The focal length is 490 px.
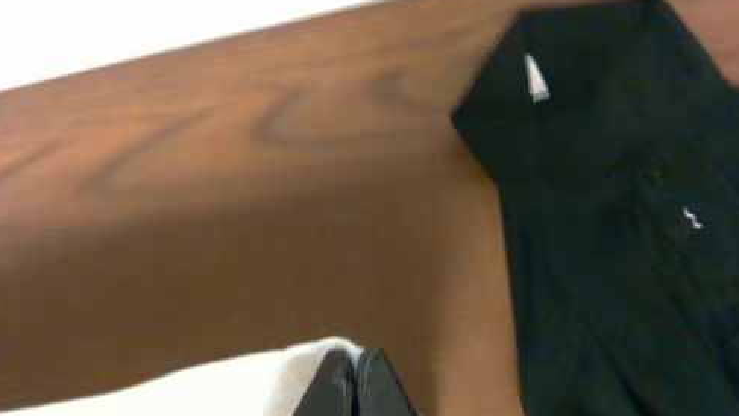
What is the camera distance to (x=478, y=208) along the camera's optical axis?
32.3 centimetres

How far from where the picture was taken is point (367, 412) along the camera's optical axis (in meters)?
0.07

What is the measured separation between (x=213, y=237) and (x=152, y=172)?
0.07 meters

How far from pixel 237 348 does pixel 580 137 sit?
10.19 inches

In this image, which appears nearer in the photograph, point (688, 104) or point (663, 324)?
point (663, 324)

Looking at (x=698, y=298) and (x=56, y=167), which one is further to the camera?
(x=56, y=167)

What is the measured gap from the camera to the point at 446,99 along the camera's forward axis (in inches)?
13.66

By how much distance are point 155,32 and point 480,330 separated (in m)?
0.32

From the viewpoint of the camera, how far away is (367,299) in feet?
1.03

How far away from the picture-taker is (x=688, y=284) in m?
0.28

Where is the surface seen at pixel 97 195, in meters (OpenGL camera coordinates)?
(-0.201, 0.010, -0.356)

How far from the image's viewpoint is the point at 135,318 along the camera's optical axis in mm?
327

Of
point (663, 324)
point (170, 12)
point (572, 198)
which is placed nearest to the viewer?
point (663, 324)

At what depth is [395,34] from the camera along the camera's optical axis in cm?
36.7

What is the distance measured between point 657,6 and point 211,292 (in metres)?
0.36

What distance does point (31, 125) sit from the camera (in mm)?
380

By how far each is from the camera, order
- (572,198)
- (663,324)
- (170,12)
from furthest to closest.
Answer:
(170,12) > (572,198) > (663,324)

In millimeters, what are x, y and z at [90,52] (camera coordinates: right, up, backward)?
(-216, 120, -372)

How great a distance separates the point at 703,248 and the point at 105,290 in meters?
0.38

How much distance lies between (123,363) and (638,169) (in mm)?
352

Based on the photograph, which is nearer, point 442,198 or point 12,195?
point 442,198

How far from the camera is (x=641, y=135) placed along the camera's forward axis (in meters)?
0.31

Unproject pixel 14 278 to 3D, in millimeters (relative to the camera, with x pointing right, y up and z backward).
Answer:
(-256, -51, -345)
